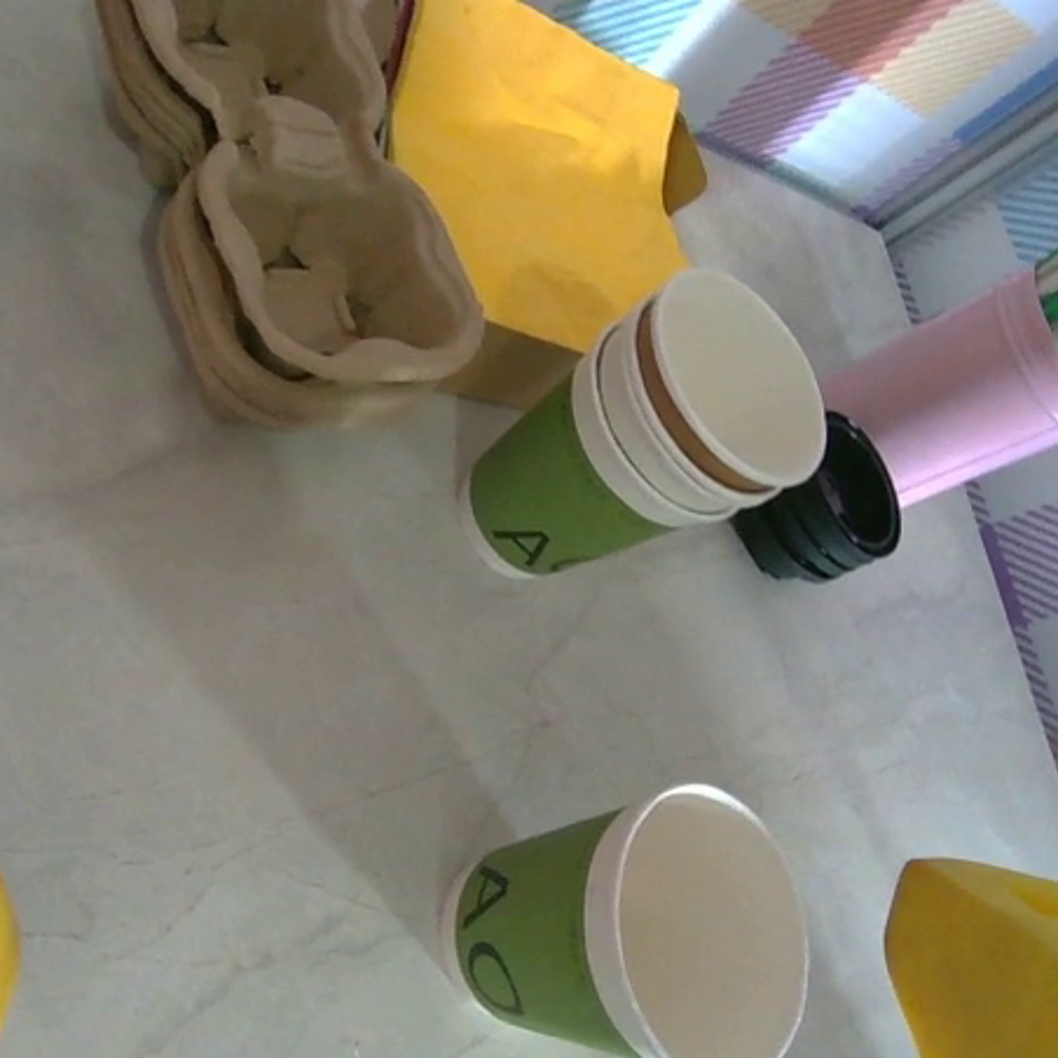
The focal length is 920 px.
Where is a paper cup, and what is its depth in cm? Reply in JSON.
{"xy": [675, 949], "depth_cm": 31.8}
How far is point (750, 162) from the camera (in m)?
0.754
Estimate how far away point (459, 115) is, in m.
0.457
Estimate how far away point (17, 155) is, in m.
0.362
